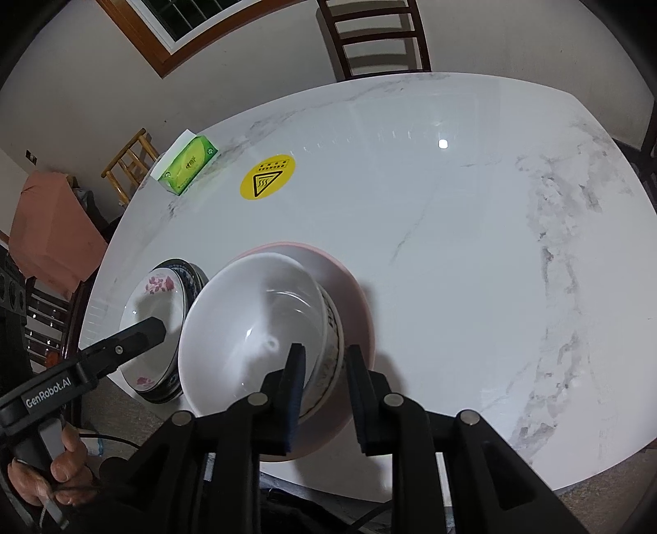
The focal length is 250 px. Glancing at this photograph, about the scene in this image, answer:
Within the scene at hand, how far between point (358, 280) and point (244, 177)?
0.28 m

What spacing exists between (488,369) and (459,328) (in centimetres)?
4.5

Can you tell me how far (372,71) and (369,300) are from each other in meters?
1.09

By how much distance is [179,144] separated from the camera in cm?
42.0

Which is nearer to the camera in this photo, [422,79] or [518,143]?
[518,143]

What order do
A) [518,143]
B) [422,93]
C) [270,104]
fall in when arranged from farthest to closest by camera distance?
[270,104] → [422,93] → [518,143]

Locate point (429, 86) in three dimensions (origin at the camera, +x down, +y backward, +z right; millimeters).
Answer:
(-386, -347, 206)

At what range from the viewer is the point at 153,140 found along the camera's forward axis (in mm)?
1126

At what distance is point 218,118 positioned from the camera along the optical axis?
104.3 cm

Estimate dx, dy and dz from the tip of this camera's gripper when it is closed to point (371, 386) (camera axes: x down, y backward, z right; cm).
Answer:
(0.2, 4.1, 1.6)

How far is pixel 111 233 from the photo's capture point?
2018 millimetres

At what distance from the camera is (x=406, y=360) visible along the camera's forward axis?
0.20m

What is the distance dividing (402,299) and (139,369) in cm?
34.9

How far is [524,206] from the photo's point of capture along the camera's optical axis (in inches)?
8.11

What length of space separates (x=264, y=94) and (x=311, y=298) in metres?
1.23

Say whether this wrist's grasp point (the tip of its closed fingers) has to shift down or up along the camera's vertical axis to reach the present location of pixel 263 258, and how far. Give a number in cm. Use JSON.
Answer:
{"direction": "up", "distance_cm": 5.3}

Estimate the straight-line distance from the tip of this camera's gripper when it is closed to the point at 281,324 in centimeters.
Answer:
5.5

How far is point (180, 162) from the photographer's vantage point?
42.3 cm

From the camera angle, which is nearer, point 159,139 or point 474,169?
point 474,169

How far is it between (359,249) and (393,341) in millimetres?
101

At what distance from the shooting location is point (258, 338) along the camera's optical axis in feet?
0.58

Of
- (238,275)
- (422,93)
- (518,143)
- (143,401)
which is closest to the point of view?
(238,275)

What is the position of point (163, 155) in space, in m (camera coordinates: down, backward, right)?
(-0.465, -0.683, -0.579)

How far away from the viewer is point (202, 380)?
153 millimetres

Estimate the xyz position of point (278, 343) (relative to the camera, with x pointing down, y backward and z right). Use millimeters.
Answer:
(41, -172, -32)

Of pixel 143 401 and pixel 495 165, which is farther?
pixel 143 401

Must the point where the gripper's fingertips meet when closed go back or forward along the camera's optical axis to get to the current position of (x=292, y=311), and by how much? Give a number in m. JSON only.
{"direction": "forward", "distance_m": 0.040}
